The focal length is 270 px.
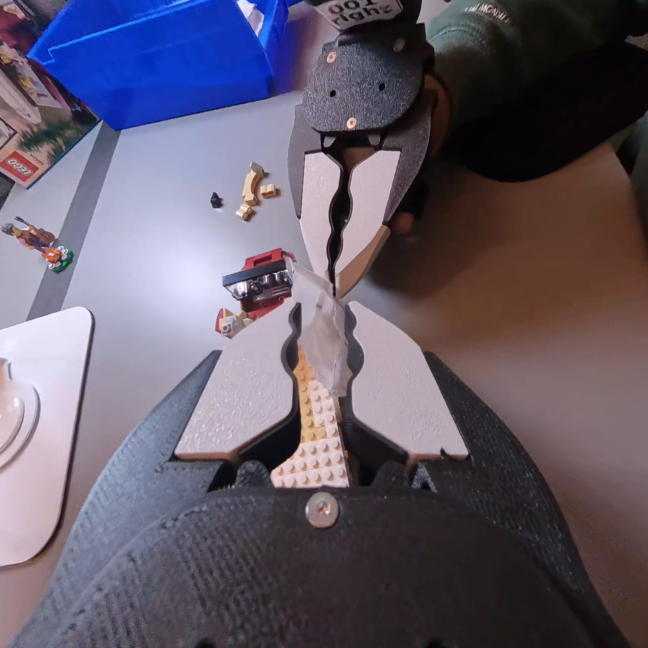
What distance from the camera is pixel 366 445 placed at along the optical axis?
71mm

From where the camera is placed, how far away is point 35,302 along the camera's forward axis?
0.323 m

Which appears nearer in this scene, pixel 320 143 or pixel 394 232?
pixel 320 143

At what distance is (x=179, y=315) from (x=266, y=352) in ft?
0.714

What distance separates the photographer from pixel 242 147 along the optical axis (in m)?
0.343

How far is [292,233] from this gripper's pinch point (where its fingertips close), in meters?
0.159

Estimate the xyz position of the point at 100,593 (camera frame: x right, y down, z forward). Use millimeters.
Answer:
(-33, 40, 40)

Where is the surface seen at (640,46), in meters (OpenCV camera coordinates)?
(0.287, -0.252, 0.246)

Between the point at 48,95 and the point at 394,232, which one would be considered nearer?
the point at 394,232

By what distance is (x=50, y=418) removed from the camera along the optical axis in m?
0.255

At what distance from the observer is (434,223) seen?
24.4 cm

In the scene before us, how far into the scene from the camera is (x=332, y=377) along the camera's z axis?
156 millimetres

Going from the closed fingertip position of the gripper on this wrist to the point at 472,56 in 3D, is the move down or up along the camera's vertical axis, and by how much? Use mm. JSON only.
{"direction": "up", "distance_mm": 184}

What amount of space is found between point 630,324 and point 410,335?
14.2cm

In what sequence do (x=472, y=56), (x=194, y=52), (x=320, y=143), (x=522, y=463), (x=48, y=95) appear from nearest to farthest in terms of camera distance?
(x=522, y=463) < (x=320, y=143) < (x=472, y=56) < (x=194, y=52) < (x=48, y=95)

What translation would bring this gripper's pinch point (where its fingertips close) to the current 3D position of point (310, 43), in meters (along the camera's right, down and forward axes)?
(-0.019, -0.397, 0.249)

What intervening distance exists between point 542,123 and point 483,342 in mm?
200

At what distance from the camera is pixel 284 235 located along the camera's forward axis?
27.8cm

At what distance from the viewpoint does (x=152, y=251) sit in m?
0.311

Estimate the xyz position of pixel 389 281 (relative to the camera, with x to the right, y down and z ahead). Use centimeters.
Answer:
(5.6, -3.6, 23.4)

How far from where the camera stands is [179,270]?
0.957 feet

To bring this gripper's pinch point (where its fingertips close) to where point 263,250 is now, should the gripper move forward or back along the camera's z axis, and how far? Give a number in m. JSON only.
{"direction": "forward", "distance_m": 0.132}

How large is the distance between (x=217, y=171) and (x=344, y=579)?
39.6 centimetres

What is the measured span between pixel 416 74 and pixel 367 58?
32 millimetres

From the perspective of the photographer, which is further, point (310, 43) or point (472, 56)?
point (310, 43)

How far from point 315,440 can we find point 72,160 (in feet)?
1.852

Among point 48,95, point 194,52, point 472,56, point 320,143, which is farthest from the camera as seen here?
point 48,95
